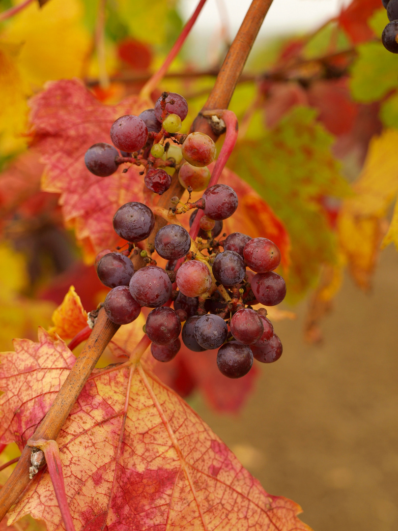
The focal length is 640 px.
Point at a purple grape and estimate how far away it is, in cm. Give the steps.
Pixel: (151, 286)
Endpoints: (133, 274), (168, 299)
Size in pixels = sqrt((168 - 133)^2 + (299 - 274)^2) = 43 px
Physical size ≈ 1.3 cm
Distance from the camera = focal length * physical size / size in pixels = 640 * 1.3 / 43 = 19.3 cm
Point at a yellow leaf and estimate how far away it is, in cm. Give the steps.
Pixel: (69, 316)
Endpoints: (63, 339), (73, 287)
Size in pixels = sqrt((73 - 63)^2 + (339 - 287)^2) = 53 px
Physical size ≈ 1.9 cm
Distance from the camera = focal length * physical size / size in pixels = 640 * 1.9 / 53 = 22.9 cm
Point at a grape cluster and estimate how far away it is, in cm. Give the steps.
Pixel: (195, 264)
Endpoints: (131, 115), (238, 377)
Size in pixels = sqrt((238 - 131)^2 + (377 - 115)^2) = 283 px
Physical size ≈ 8.7 cm
Distance from the camera = focal length * physical size / size in pixels = 640 * 8.7 / 283 = 19.7 cm
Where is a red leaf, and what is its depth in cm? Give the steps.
Pixel: (67, 165)
Endpoints: (64, 79), (103, 247)
Size in pixels = sqrt((103 - 64)^2 + (247 - 79)^2) = 172 px
Physical size ≈ 7.3 cm
Distance from the camera = focal length * physical size / size in pixels = 640 * 7.3 / 172 = 27.2 cm
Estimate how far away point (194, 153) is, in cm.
19.7
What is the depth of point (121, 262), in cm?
20.1
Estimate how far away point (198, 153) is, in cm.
19.7
